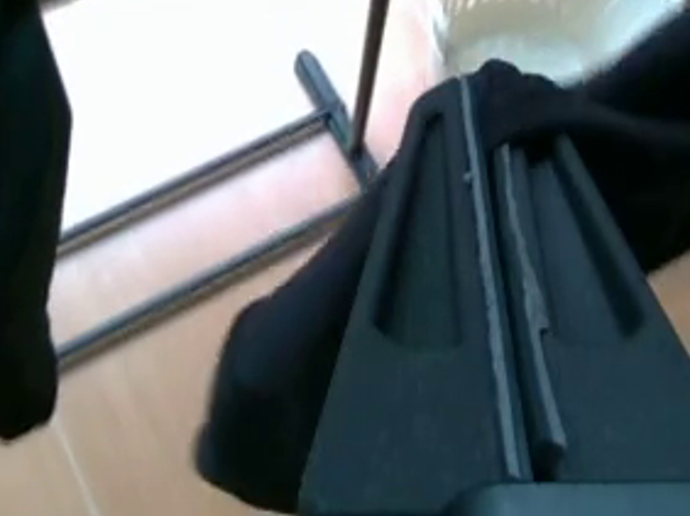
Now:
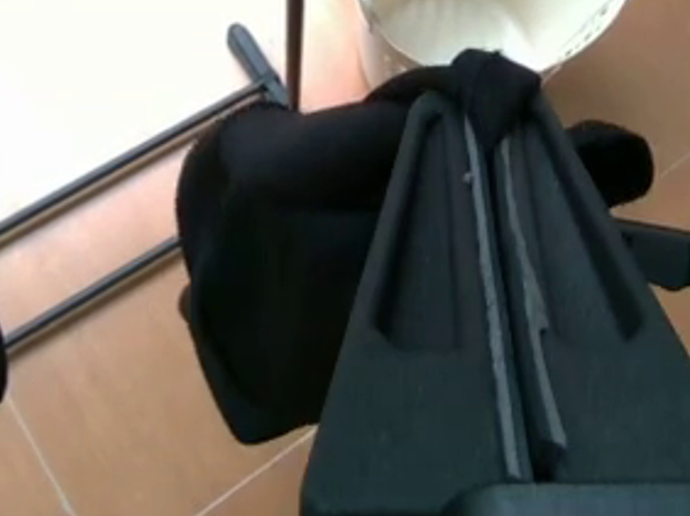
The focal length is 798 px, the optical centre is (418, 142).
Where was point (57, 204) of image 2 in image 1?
[118, 218]
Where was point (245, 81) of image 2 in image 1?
[310, 108]
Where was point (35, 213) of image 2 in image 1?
[95, 226]
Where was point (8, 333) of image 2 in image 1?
[59, 346]
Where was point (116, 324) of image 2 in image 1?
[165, 344]
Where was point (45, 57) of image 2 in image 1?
[116, 71]
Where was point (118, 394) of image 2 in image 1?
[162, 417]
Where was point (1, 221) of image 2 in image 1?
[64, 232]
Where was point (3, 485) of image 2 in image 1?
[40, 501]
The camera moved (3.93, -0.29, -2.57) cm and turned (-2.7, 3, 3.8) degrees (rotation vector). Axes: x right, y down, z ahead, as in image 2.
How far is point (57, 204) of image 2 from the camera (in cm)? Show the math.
Same point in image 1: (118, 218)
Lens distortion: small
Corrected for the turn = (118, 218) rotated by (2.7, -3, -3.8) degrees = (75, 203)
Disparity in x = 75 − 57 = 18 px
Pixels from centre = 75 − 418 = -343 px
Depth = (focal length × move right − pixels from centre × move ahead) ÷ disparity = (798 × 3.93 − (-343) × (-2.57)) ÷ 18 = (3136.14 − 881.51) ÷ 18 = 2254.63 ÷ 18 = 125.3 cm
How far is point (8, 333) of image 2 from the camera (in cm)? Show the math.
Same point in image 1: (59, 346)
Lens distortion: small
Corrected for the turn = (59, 346) rotated by (2.7, -3, -3.8) degrees = (26, 336)
Disparity in x = 26 − 8 = 18 px
Pixels from centre = 26 − 418 = -392 px
Depth = (focal length × move right − pixels from centre × move ahead) ÷ disparity = (798 × 3.93 − (-392) × (-2.57)) ÷ 18 = (3136.14 − 1007.44) ÷ 18 = 2128.7 ÷ 18 = 118.3 cm
